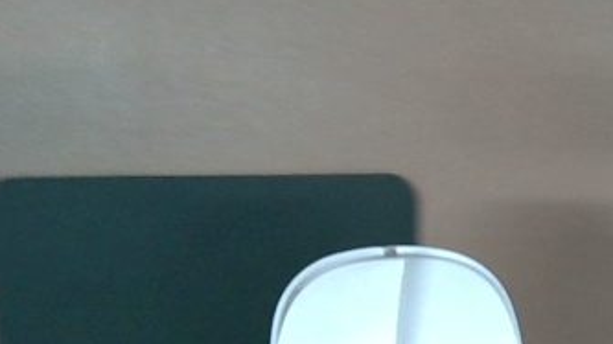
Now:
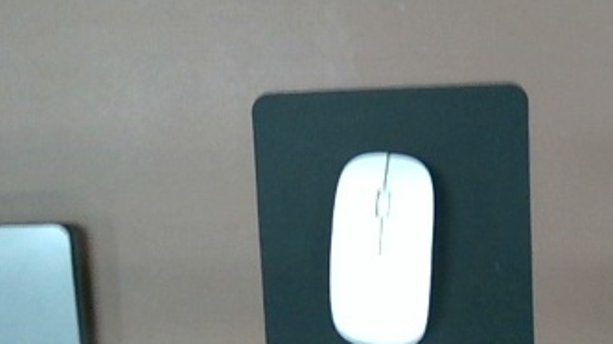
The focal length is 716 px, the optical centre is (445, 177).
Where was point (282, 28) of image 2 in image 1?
[24, 79]
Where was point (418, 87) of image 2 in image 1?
[245, 180]
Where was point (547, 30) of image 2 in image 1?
[451, 94]
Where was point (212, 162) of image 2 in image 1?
out of view
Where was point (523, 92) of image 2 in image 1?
[412, 193]
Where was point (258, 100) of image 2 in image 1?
out of view
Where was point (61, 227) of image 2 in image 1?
out of view
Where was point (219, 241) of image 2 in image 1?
out of view
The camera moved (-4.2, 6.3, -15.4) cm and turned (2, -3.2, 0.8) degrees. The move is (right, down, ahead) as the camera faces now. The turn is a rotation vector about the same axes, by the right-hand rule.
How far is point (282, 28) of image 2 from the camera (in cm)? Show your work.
In image 1: (24, 79)
Lens distortion: small
Corrected for the turn = (24, 79) rotated by (-2, 3.2, -0.8) degrees = (77, 112)
Shift in x = 77 − 282 = -205 px
Pixels from centre = 77 − 445 = -368 px
Depth = (focal length × move right − pixels from centre × move ahead) ÷ shift = (716 × (-4.2) − (-368) × (-15.4)) ÷ (-205) = (-3007.2 − 5667.2) ÷ (-205) = -8674.4 ÷ (-205) = 42.3 cm
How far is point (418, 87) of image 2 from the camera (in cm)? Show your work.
In image 1: (245, 180)
Lens distortion: small
Corrected for the turn = (245, 180) rotated by (-2, 3.2, -0.8) degrees = (288, 207)
Shift in x = 288 − 418 = -130 px
Pixels from centre = 288 − 445 = -157 px
Depth = (focal length × move right − pixels from centre × move ahead) ÷ shift = (716 × (-4.2) − (-157) × (-15.4)) ÷ (-130) = (-3007.2 − 2417.8) ÷ (-130) = -5425 ÷ (-130) = 41.7 cm
